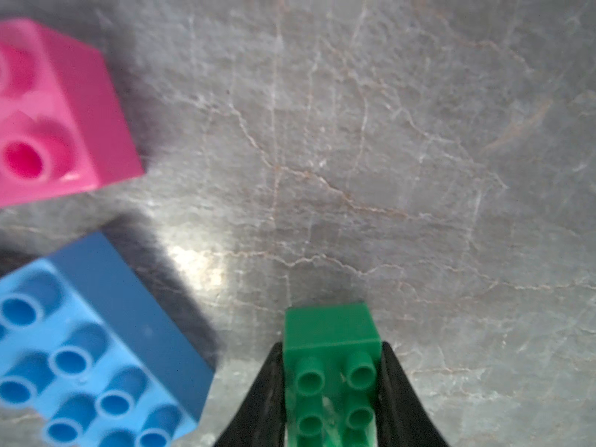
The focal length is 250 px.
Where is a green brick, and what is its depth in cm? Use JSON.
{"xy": [331, 339], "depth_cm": 8.2}
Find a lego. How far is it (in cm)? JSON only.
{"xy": [85, 354], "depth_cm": 6.2}
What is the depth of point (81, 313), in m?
0.063
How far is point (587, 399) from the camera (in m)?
0.136
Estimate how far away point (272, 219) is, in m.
0.084
